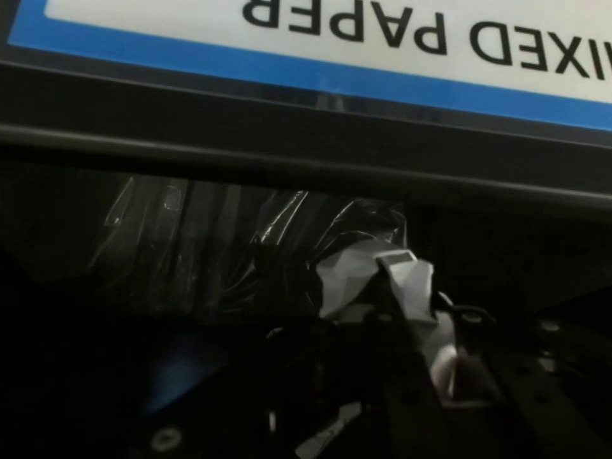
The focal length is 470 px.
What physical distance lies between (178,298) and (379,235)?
22.4 cm

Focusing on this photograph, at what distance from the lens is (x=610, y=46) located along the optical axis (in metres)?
0.168

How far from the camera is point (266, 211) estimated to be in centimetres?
50.6

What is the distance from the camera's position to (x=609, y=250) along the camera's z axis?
281mm

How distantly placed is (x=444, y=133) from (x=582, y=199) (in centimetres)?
5.0

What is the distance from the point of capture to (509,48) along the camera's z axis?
0.518 ft

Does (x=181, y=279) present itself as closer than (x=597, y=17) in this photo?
No

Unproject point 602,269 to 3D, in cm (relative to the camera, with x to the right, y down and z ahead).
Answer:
(19.2, 2.6, 30.1)

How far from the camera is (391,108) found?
0.142 meters

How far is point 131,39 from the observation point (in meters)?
0.132

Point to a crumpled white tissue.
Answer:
(348, 277)

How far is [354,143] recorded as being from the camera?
0.136 m

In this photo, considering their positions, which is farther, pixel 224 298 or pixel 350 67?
pixel 224 298

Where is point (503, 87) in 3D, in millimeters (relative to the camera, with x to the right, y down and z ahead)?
(65, -47, 152)

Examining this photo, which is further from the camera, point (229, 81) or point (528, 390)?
point (229, 81)

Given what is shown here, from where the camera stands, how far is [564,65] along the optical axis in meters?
0.160

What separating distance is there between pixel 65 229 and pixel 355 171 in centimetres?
23.9

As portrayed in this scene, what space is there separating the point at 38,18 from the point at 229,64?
5.2 cm
